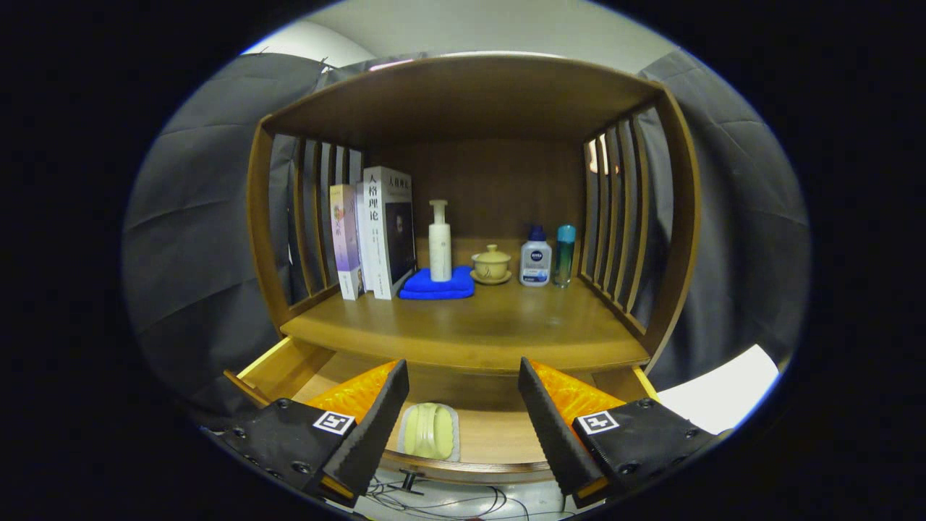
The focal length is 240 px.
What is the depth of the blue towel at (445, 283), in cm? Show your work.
Real span ≈ 12.8 cm
Opposite edges: (404, 286), (473, 281)
Span in pixels = √((473 − 404)² + (286 − 281)²) = 69 px
Depth = focal length × real span ÷ span in pixels = 240 × 12.8 ÷ 69 = 44.5 cm
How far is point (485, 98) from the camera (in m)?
0.252
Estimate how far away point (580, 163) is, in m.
0.453
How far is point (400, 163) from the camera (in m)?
0.510
